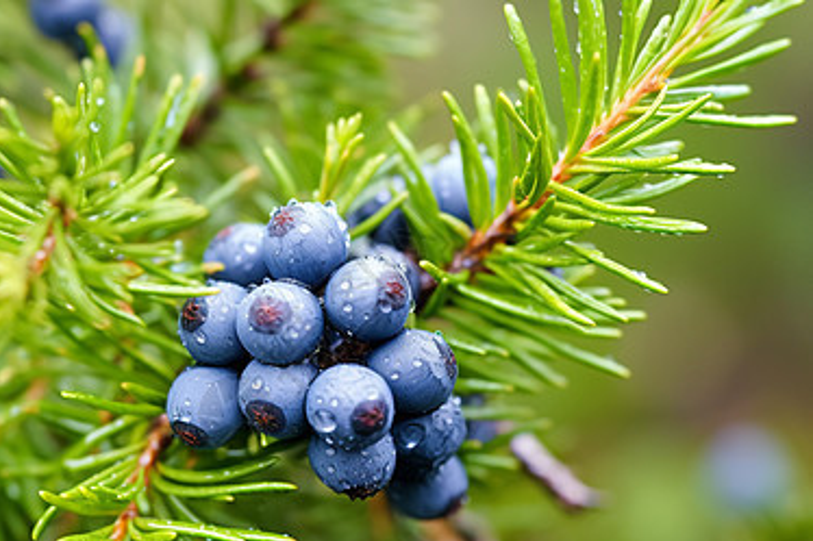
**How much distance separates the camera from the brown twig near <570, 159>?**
114 mm

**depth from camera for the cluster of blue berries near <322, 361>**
113 mm

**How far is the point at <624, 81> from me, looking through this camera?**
114 mm

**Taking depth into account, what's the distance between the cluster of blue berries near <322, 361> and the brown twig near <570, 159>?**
28 mm

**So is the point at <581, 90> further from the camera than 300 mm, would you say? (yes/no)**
no

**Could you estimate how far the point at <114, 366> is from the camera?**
122 mm

